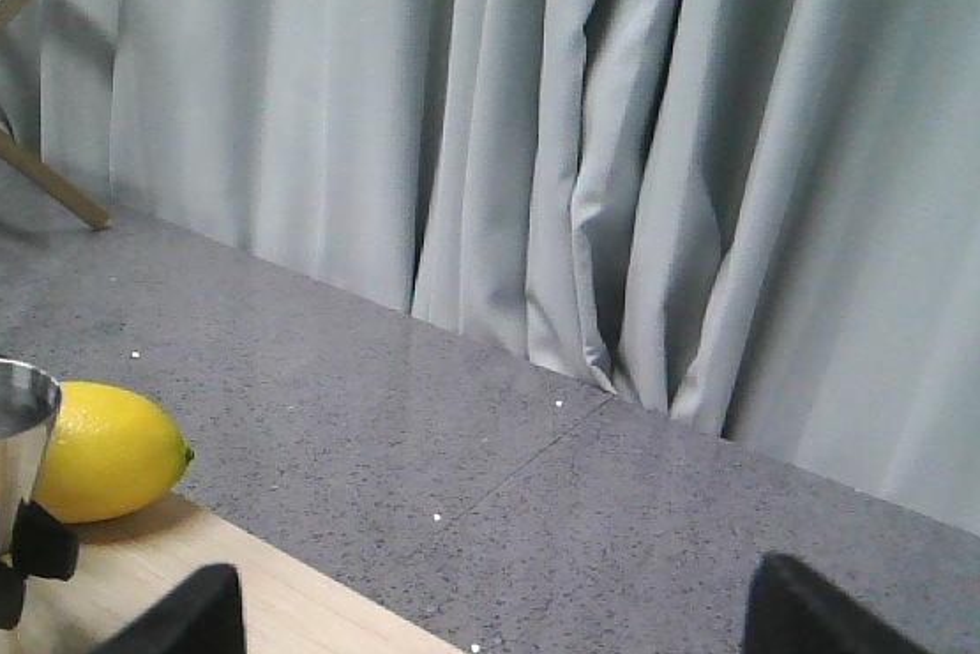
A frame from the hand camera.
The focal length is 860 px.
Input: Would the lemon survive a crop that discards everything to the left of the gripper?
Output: no
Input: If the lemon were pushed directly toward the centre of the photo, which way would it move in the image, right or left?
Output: right
